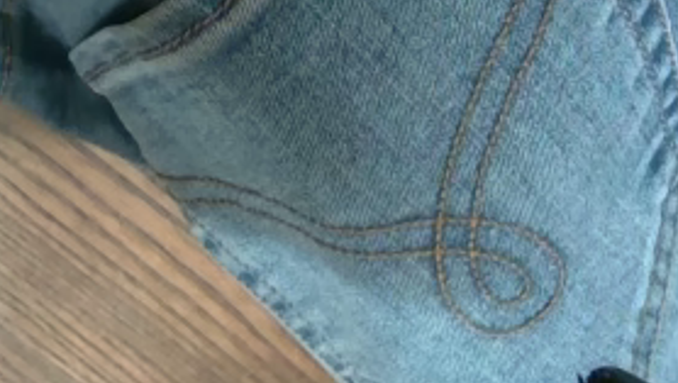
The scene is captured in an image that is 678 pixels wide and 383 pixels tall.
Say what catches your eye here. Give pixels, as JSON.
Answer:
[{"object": "back pocket", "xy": [467, 42]}]

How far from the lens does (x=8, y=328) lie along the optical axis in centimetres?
22.6

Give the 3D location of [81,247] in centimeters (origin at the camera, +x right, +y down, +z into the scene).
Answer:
(-7.4, 1.6, 22.0)

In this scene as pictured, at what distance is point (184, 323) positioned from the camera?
236mm

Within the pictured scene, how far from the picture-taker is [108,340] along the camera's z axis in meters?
0.234

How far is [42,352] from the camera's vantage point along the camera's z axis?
0.759ft

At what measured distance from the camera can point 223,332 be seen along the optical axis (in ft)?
0.787

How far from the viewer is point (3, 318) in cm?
22.5

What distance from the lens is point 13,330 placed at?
8.92 inches

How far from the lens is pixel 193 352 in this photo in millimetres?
241
